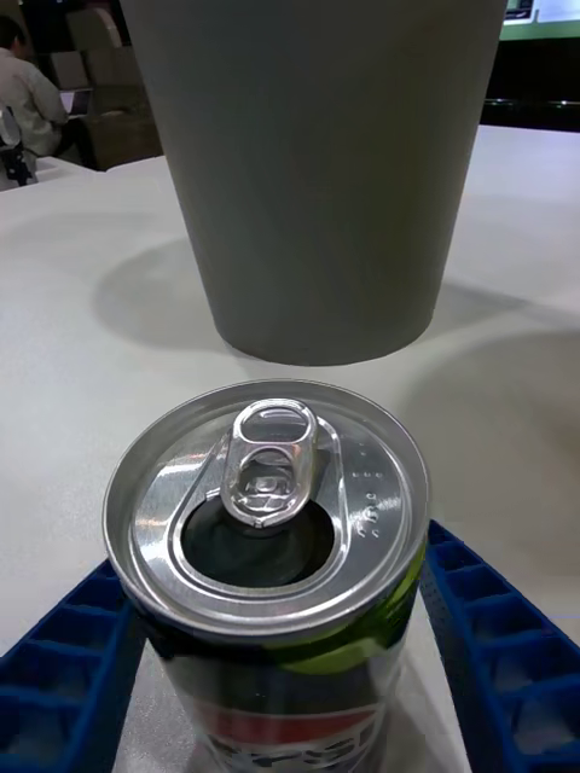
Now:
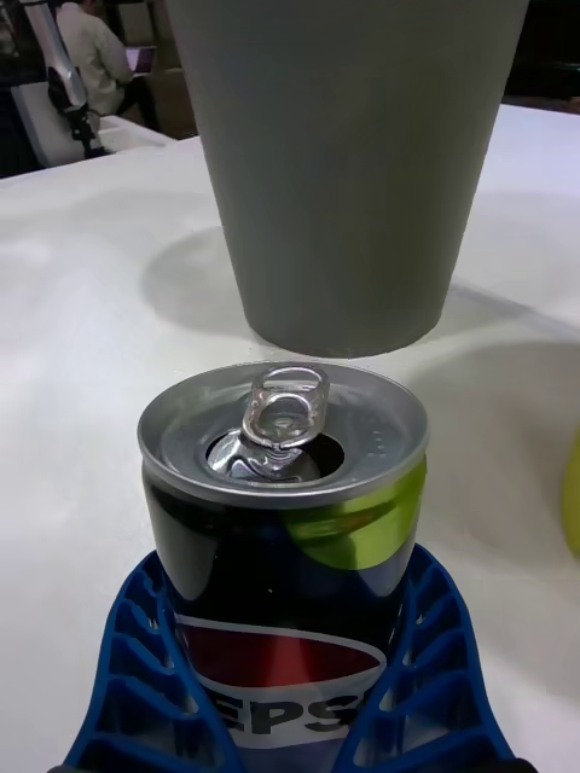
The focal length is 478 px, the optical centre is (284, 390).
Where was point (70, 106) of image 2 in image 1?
[4, 145]
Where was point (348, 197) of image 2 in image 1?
[337, 172]
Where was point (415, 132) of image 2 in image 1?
[410, 91]
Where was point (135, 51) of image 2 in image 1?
[70, 94]
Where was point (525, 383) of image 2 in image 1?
[539, 376]
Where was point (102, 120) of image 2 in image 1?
[38, 160]
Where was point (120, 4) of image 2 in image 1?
[52, 52]
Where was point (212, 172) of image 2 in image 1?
[172, 158]
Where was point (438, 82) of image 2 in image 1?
[435, 30]
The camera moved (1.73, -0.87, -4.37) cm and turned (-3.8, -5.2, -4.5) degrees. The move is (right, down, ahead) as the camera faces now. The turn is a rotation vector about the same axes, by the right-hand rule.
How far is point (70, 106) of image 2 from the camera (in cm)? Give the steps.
Match in image 1: (4, 145)
Lens distortion: too large to triangulate
Depth by eye ≈ 181.9 cm
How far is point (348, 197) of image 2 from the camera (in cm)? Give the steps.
Match in image 1: (337, 172)
Lens distortion: small
Corrected for the turn = (337, 172) rotated by (3.8, 5.2, 4.5) degrees = (403, 135)
Parallax in y = 135 - 197 = -62 px
Pixels from centre = 135 - 390 = -255 px
Depth = (focal length · move down - pixels from centre · move ahead) / parallax = (478 · (-0.87) - (-255) · (-4.37)) / (-62) = (-415.86 - 1114.35) / (-62) = -1530.21 / (-62) = 24.7 cm
